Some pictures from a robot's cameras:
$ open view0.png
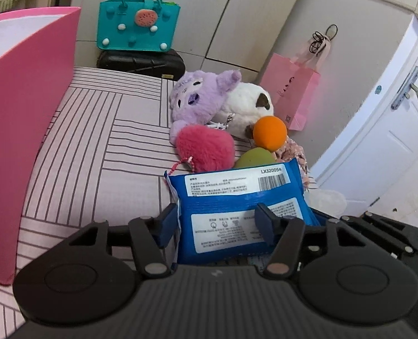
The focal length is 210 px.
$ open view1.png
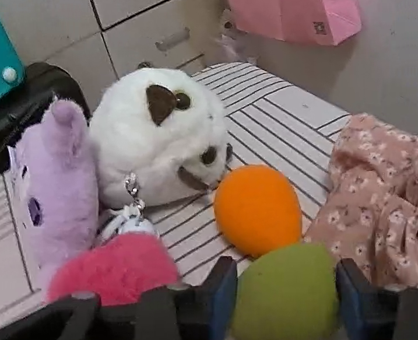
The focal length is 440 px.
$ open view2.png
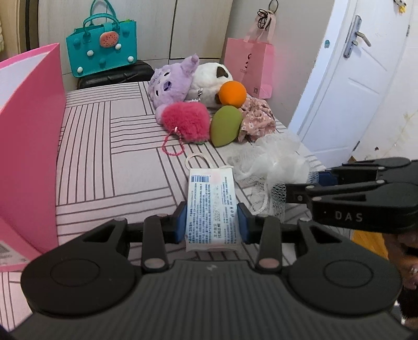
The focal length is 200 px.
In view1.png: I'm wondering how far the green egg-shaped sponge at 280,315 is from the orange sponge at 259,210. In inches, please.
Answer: The green egg-shaped sponge at 280,315 lies at a distance from the orange sponge at 259,210 of about 2.3 in.
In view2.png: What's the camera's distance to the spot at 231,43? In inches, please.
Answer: Measured from the camera, the spot at 231,43 is 34.5 in away.
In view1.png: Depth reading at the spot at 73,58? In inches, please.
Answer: Looking through the camera, the spot at 73,58 is about 38.2 in away.
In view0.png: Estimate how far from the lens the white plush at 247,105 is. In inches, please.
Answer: In camera coordinates, the white plush at 247,105 has a depth of 9.2 in.
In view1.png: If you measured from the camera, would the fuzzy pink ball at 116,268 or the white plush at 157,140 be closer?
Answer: The nearer to the camera, of the fuzzy pink ball at 116,268 and the white plush at 157,140, is the fuzzy pink ball.
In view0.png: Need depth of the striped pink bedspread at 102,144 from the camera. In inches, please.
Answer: The distance from the camera to the striped pink bedspread at 102,144 is 7.5 in.
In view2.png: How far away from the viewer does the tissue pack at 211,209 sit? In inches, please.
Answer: Measured from the camera, the tissue pack at 211,209 is 5.8 in away.
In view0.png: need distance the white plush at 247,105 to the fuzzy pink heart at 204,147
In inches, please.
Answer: The actual distance between the white plush at 247,105 and the fuzzy pink heart at 204,147 is close to 3.3 in.
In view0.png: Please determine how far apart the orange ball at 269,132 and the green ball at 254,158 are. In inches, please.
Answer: The Euclidean distance from the orange ball at 269,132 to the green ball at 254,158 measures 1.5 in.
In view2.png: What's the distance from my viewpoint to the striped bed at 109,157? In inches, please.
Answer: The distance from the camera to the striped bed at 109,157 is 7.9 in.
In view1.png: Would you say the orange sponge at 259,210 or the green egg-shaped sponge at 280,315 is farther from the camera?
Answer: Comparing how far the orange sponge at 259,210 and the green egg-shaped sponge at 280,315 are from the camera, the farther is the orange sponge.
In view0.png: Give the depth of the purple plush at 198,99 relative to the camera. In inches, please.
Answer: The camera is separated from the purple plush at 198,99 by 8.7 in.
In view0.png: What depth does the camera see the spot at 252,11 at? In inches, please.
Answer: The camera sees the spot at 252,11 at a depth of 30.9 in.
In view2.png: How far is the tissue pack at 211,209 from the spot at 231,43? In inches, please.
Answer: Measured in 3D, the distance from the tissue pack at 211,209 to the spot at 231,43 is 38.6 in.
